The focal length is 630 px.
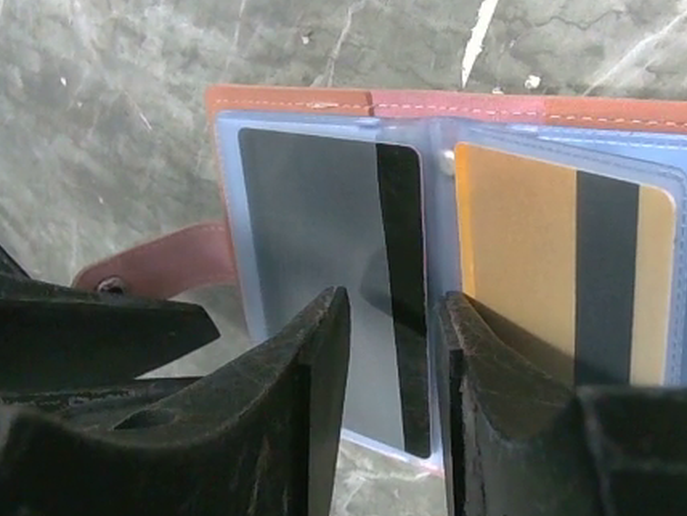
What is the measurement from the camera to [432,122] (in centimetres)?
13.5

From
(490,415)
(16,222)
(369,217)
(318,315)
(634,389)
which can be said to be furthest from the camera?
(16,222)

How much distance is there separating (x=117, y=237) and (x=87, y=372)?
7.5 cm

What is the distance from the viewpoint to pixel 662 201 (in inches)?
4.15

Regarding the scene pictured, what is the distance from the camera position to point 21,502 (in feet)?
0.121

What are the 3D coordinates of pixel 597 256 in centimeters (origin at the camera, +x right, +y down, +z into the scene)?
(4.9, 0.0, 11.7)

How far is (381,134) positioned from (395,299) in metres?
0.041

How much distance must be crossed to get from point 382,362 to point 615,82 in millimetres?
90

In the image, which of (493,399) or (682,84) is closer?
(493,399)

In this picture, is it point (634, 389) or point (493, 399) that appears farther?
point (493, 399)

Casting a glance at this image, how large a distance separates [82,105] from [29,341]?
0.320 feet

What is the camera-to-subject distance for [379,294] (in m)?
0.158

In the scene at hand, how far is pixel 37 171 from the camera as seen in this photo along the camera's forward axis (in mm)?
276

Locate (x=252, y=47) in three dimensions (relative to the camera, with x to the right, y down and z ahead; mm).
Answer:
(-24, -56, 168)

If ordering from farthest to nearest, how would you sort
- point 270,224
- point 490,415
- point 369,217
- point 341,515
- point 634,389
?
point 341,515 → point 270,224 → point 369,217 → point 490,415 → point 634,389

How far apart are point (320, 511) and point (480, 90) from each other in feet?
0.284

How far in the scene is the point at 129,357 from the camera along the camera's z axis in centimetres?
19.3

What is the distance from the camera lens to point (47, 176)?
27.2cm

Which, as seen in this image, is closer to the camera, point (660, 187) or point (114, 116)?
point (660, 187)

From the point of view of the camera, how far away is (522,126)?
0.122 metres

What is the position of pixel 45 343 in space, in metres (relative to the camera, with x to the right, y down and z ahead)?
(-0.078, 0.022, 0.177)

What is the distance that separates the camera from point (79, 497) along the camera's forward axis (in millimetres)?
42

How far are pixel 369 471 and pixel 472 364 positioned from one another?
0.116 meters
